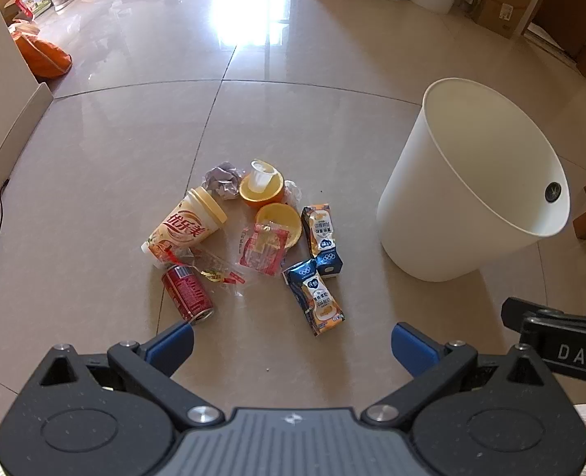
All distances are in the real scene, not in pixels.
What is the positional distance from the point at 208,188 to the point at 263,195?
0.361ft

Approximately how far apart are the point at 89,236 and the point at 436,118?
655 millimetres

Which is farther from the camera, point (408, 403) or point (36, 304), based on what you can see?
point (36, 304)

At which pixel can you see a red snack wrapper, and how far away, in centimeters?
(262, 249), 47.0 centimeters

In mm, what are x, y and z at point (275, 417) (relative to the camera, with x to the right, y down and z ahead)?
(-4, 39, 59)

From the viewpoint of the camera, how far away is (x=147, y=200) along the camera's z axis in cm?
54.9

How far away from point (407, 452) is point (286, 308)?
44.7cm

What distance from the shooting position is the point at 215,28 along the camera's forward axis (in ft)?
2.648

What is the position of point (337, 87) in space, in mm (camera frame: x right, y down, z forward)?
(111, -382, 703)

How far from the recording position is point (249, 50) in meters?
0.753

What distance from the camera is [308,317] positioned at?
46.6 cm

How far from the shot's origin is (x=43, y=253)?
0.490 metres

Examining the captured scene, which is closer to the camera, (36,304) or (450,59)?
(36,304)

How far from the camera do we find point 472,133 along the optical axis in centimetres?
41.8

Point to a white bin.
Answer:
[472, 190]

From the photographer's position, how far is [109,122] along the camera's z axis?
630 millimetres

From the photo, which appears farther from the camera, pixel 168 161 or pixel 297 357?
pixel 168 161

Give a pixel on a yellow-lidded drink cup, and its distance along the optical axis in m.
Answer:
(187, 226), 0.458 m

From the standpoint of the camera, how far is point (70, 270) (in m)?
0.483

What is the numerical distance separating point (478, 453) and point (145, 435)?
0.226 ft

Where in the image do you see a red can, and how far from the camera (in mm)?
(187, 291), 438 mm
